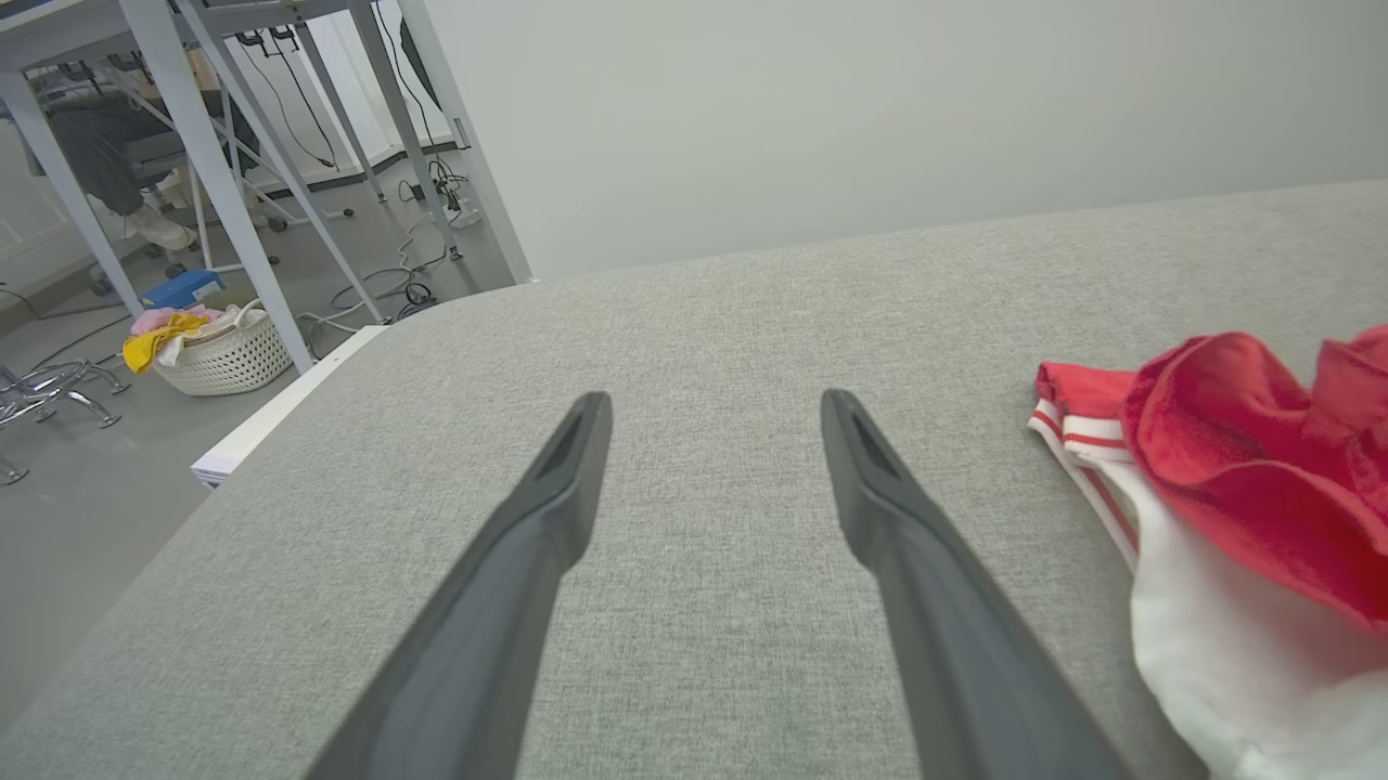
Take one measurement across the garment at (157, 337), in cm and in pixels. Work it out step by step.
Actual size ≈ 16.2 cm
Endpoints: (127, 362), (189, 313)
Apparent size = √((189 - 127)² + (362 - 313)²) = 79 px
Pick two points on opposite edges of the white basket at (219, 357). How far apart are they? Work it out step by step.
Actual size ≈ 13.3 cm
Endpoints: (207, 336), (240, 391)
Apparent size = √((240 - 207)² + (391 - 336)²) = 64 px
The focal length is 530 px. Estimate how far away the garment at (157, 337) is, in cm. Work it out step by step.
Distance from the camera = focal length · actual size / apparent size = 530 · 16.2 / 79 = 108.7 cm
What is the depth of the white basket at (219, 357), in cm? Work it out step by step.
Distance from the camera = focal length · actual size / apparent size = 530 · 13.3 / 64 = 110.1 cm
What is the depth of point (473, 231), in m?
1.727
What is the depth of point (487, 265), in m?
1.490
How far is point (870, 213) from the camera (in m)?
0.628
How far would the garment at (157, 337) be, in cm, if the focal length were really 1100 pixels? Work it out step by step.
Distance from the camera = focal length · actual size / apparent size = 1100 · 16.2 / 79 = 225.6 cm
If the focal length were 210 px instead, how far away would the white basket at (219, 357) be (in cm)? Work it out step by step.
Distance from the camera = focal length · actual size / apparent size = 210 · 13.3 / 64 = 43.6 cm
